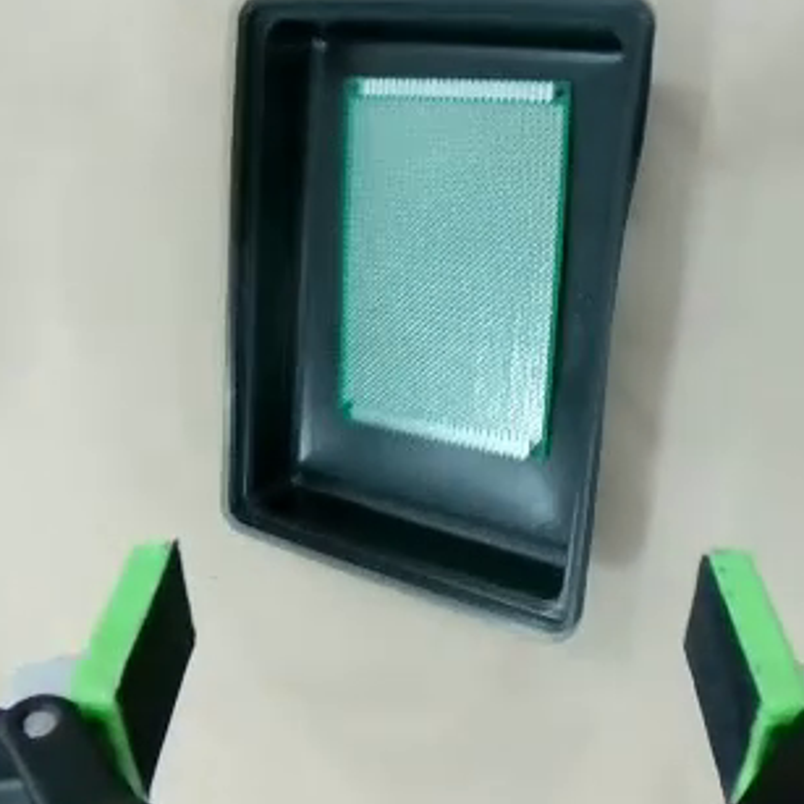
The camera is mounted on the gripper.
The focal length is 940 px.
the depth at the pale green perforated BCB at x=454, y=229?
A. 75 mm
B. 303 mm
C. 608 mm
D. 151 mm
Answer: B
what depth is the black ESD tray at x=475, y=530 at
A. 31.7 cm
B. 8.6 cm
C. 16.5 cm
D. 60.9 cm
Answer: A
